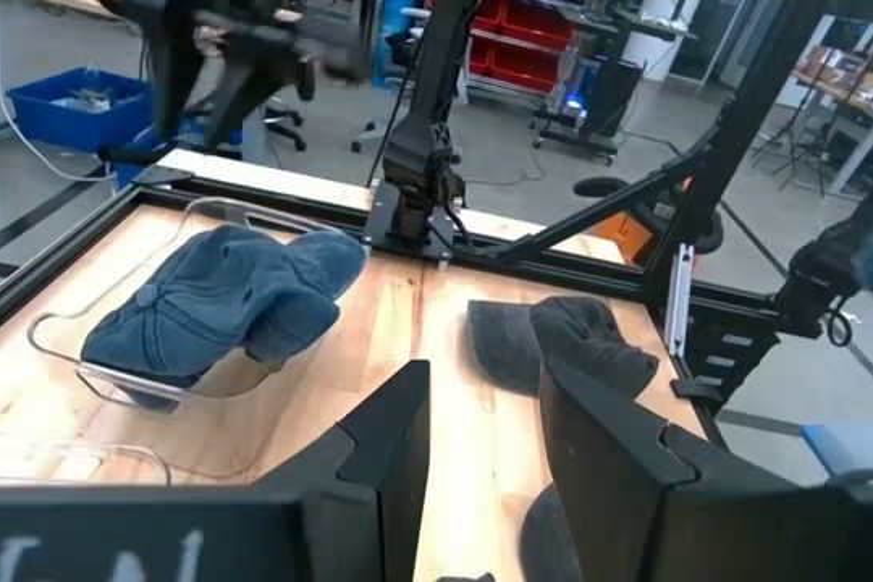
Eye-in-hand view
By how much, and which way, is the blue hat at column 244, row 290 off to the side of the gripper? (Unit: cm)

left: 15.9

Suppose you drive the end effector forward by 10 centimeters. Would you still come up short of the blue hat at column 244, row 290? Yes or no?

Yes.

